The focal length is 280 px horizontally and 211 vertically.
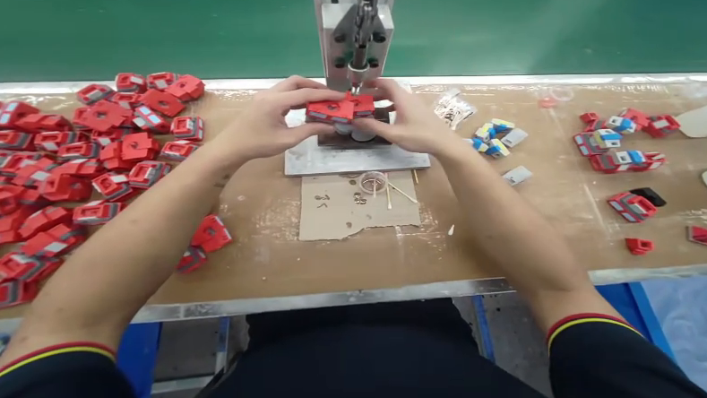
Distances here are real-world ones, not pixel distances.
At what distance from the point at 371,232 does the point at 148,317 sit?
273 millimetres

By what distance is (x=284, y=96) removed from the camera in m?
0.245

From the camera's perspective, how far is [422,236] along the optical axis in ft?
1.262

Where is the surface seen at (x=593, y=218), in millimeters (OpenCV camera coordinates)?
(339, 33, 400)

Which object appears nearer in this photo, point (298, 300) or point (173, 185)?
point (173, 185)

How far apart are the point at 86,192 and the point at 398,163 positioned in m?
0.408

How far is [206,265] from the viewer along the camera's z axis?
0.380 metres

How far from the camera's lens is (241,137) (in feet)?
0.824

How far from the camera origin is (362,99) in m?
0.307

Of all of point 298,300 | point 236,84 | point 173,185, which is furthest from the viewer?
point 236,84

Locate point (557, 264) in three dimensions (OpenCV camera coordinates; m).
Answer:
(0.192, 0.079, 0.280)

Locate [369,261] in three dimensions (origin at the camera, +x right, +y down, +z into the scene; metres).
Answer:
(0.022, 0.099, 0.380)

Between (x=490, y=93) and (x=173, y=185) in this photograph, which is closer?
(x=173, y=185)

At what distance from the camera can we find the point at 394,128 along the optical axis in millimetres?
291

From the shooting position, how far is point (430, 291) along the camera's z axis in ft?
1.241

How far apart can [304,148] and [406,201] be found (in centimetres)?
17.0

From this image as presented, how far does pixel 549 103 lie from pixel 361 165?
354 mm

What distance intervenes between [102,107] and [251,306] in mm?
374

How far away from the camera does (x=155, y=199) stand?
254 millimetres

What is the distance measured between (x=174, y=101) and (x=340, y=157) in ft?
0.873

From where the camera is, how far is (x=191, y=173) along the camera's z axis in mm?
259

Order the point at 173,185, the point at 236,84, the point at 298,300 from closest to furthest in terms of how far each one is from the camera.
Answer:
the point at 173,185 → the point at 298,300 → the point at 236,84
